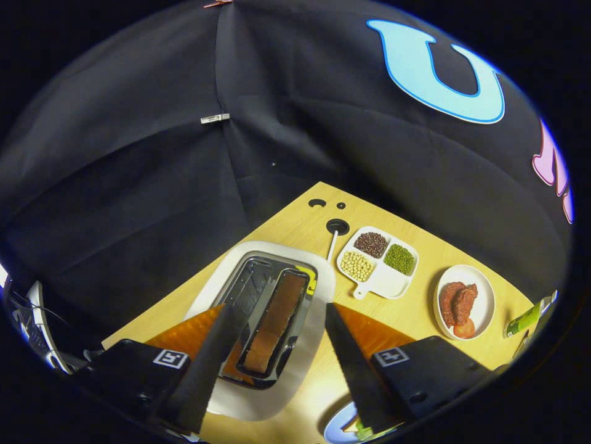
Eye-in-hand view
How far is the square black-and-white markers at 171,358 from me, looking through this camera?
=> 5.5 centimeters
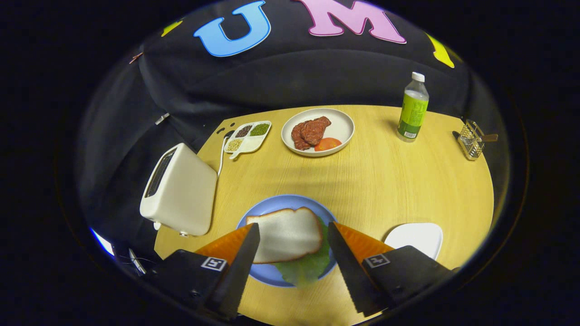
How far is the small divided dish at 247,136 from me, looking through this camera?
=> 46.7 centimeters
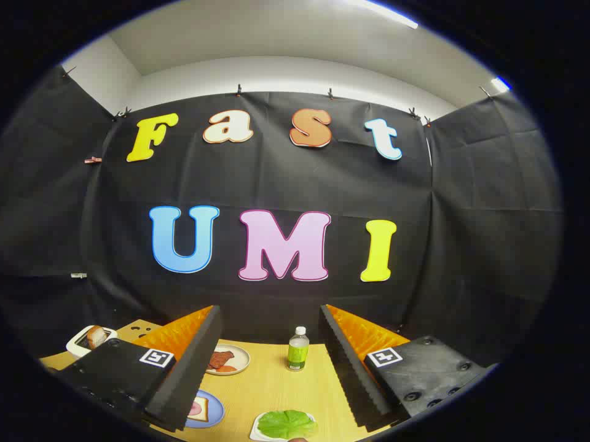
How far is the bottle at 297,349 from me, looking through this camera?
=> 46.3 centimeters
